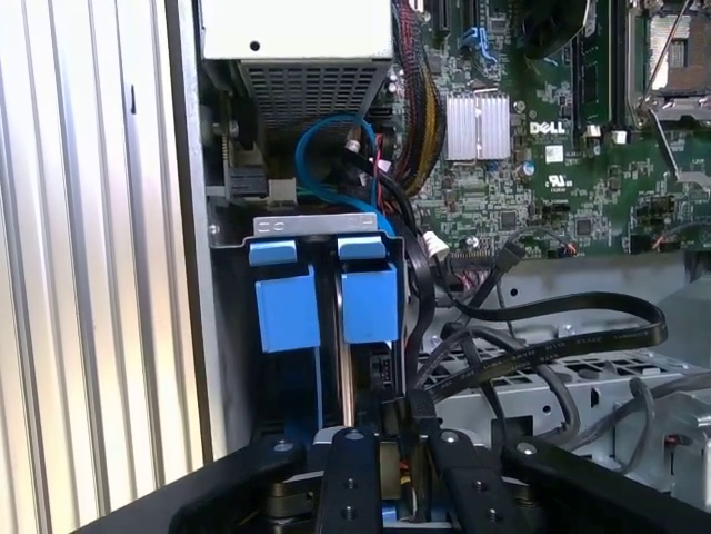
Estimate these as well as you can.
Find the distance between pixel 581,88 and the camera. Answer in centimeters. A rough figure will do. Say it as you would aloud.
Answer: thirty centimetres
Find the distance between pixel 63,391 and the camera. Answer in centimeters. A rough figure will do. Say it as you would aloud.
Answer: thirty centimetres
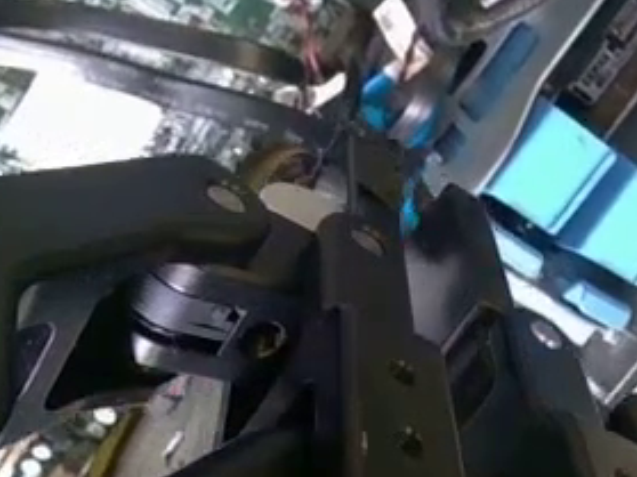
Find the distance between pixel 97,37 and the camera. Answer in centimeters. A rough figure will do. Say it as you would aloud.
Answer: nineteen centimetres
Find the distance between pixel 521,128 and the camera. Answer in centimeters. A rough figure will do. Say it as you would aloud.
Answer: twenty-two centimetres
